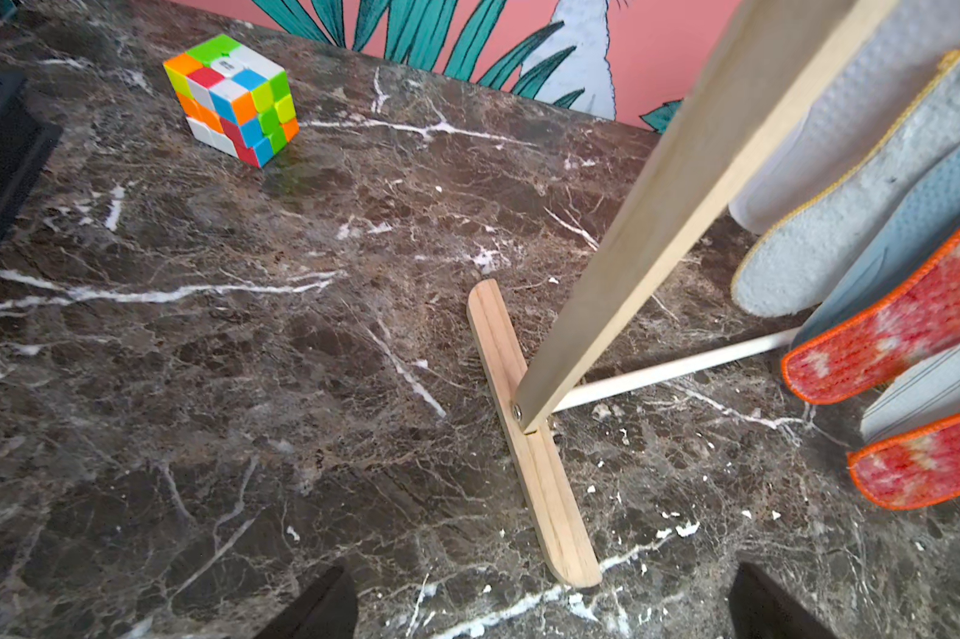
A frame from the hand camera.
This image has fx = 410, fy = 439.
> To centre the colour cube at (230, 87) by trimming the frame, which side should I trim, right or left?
right
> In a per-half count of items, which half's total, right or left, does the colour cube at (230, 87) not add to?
right
